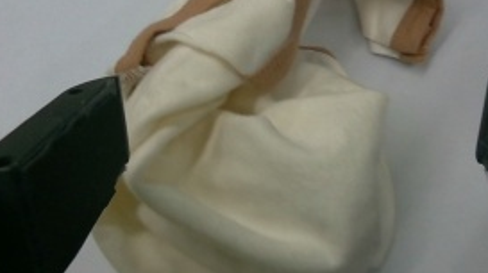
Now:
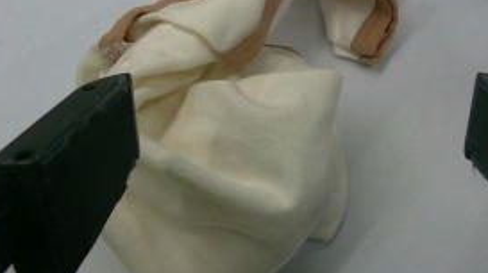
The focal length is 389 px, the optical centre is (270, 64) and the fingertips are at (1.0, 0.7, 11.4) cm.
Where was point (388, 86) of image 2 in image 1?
[435, 86]
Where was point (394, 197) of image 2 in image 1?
[446, 216]
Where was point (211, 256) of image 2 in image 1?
out of view
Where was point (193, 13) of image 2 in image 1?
[214, 32]
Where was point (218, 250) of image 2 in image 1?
out of view
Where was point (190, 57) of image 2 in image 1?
[214, 86]
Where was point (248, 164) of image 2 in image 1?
[287, 214]
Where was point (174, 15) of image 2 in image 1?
[193, 35]
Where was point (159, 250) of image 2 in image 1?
out of view
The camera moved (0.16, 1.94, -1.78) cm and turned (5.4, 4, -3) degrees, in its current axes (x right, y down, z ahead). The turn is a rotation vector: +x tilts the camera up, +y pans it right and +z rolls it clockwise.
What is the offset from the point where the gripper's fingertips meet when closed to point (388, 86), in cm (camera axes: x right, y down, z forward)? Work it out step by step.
In image 1: (435, 86)
Lens distortion: small
With the camera's turn undone = (435, 86) rotated by (-5.4, -4, 3) degrees = (403, 130)
Disparity in y = 130 − 86 = 44 px
Pixels from centre = 130 − 64 = 66 px
Depth = (focal length × move down − pixels from centre × move ahead) ÷ disparity = (389 × 1.94 − 66 × (-1.78)) ÷ 44 = (754.66 − (-117.48)) ÷ 44 = 872.14 ÷ 44 = 19.8 cm
Right of the camera = (x − centre x) × depth ÷ focal length = (388 − 270) × 19.8 ÷ 389 = 6.0 cm
Down from the camera = (y − centre y) × depth ÷ focal length = (86 − 64) × 19.8 ÷ 389 = 1.1 cm
From the fingertips = (right, down, depth) − fingertips = (6.0, 1.1, 19.8) − (1.0, 0.7, 11.4) = (5.0, 0.4, 8.4) cm
If I closed now, would that point be between the fingertips? no
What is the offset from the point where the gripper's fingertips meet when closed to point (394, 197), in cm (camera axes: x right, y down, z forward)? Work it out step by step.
In image 1: (446, 216)
Lens distortion: small
With the camera's turn undone = (446, 216) rotated by (-5.4, -4, 3) degrees = (412, 264)
Disparity in y = 264 − 197 = 67 px
Pixels from centre = 264 − 64 = 200 px
Depth = (focal length × move down − pixels from centre × move ahead) ÷ disparity = (389 × 1.94 − 200 × (-1.78)) ÷ 67 = (754.66 − (-356)) ÷ 67 = 1110.66 ÷ 67 = 16.6 cm
Right of the camera = (x − centre x) × depth ÷ focal length = (394 − 270) × 16.6 ÷ 389 = 5.3 cm
Down from the camera = (y − centre y) × depth ÷ focal length = (197 − 64) × 16.6 ÷ 389 = 5.7 cm
From the fingertips = (right, down, depth) − fingertips = (5.3, 5.7, 16.6) − (1.0, 0.7, 11.4) = (4.3, 5.0, 5.2) cm
If I closed now, would that point be between the fingertips? no
